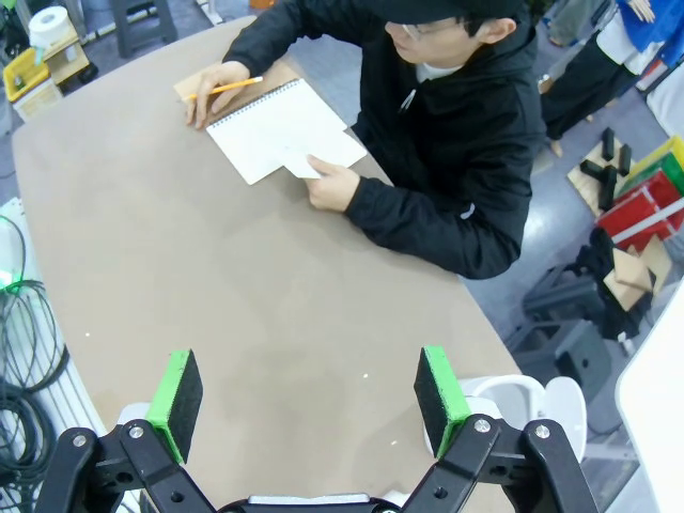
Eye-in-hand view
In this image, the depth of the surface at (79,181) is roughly 0.560 metres.
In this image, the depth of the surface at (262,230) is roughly 0.590 metres.
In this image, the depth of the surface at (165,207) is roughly 0.574 metres.
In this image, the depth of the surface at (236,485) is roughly 0.473 metres.
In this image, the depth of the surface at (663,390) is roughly 0.635 metres.
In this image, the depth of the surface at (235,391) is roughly 0.514 metres.
